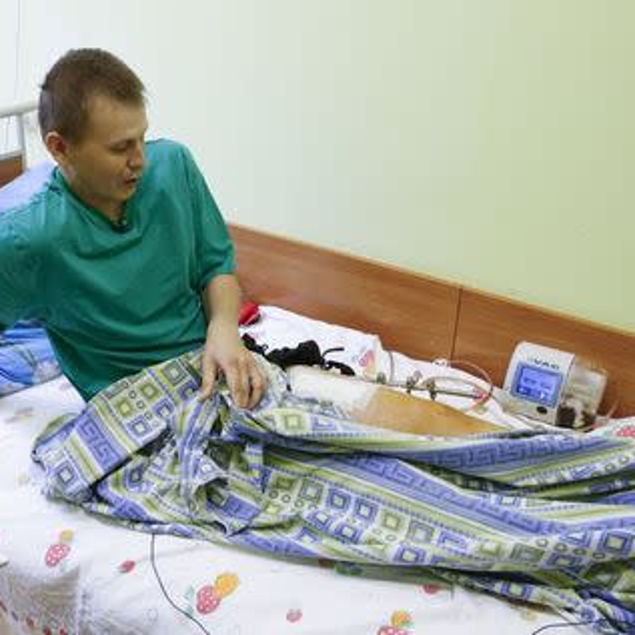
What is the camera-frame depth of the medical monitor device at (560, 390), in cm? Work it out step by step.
Edges: (505, 373), (602, 400)
Real size parallel to the image plane ≈ 20.1 cm
Size in pixels = √((602 - 505)² + (400 - 373)²) = 101 px
Focal length ≈ 800 px
Distance from the camera = focal length × real size / size in pixels = 800 × 20.1 / 101 = 159.2 cm
